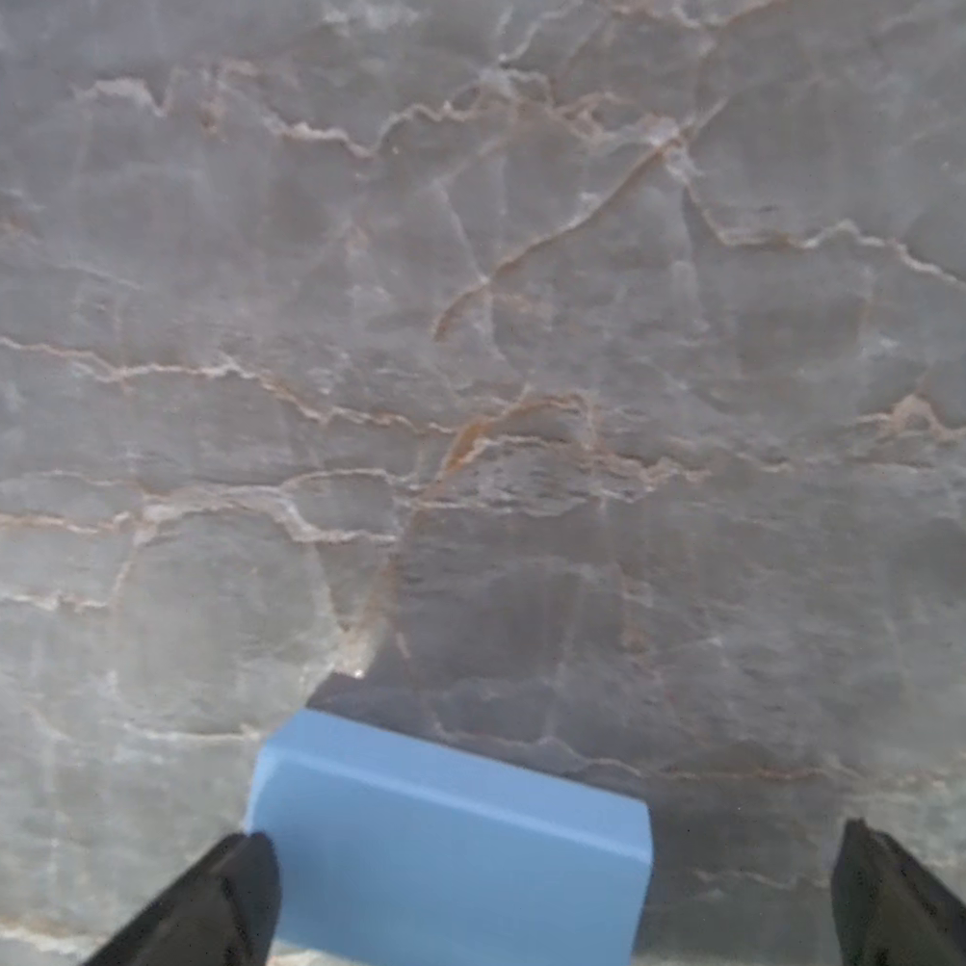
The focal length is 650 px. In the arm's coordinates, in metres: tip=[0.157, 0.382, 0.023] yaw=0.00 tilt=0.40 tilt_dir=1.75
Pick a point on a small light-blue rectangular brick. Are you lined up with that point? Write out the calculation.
Small light-blue rectangular brick: pixel (463, 871)
Where the gripper would land: (549, 881)
Offset right in the image: about -0.012 m
Offset up in the image: about 0.001 m
Image right, in the arm's axes = (cos(yaw), sin(yaw)) = (cos(0.00), sin(0.00)) = (1.000, 0.000)
Image up, in the arm's axes = (-sin(yaw), cos(yaw)) = (0.000, 1.000)
Move = offset right * image right + offset up * image up = -0.012 * (1.000, 0.000) + 0.001 * (0.000, 1.000) = (-0.012, 0.001) m
New position = tip + move = (0.157, 0.382) + (-0.012, 0.001) = (0.145, 0.383) m
Length of the move = sqrt((-0.012)^2 + 0.001^2) = 0.012 m
Lined up (within 0.02 m)? 0.012 < 0.02, so yes
